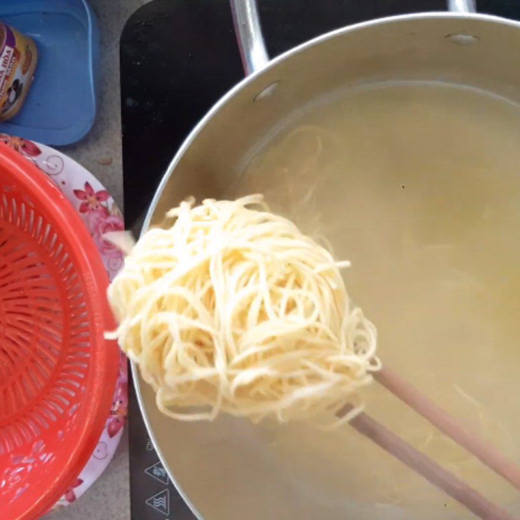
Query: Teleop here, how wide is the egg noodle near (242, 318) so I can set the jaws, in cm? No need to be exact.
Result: Approx. 10 cm.
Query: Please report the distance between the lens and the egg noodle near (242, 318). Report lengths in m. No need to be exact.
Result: Approx. 0.43 m.
